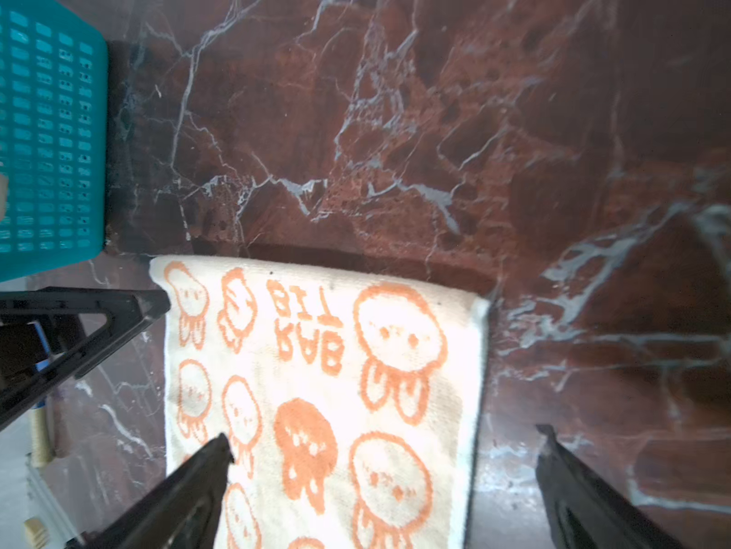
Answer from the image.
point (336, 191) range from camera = 17.0 cm
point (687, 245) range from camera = 9.6 cm
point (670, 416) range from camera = 10.2 cm
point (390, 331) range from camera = 15.0 cm
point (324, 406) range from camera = 18.0 cm
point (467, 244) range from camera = 13.4 cm
